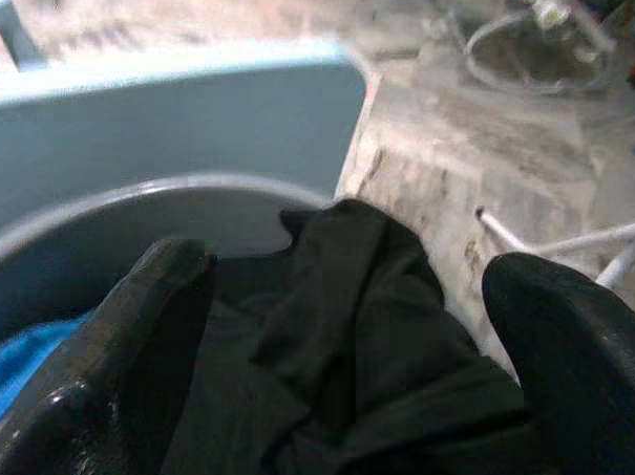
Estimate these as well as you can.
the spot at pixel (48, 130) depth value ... 246 mm
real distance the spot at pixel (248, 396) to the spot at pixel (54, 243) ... 165 mm
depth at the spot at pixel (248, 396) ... 197 mm
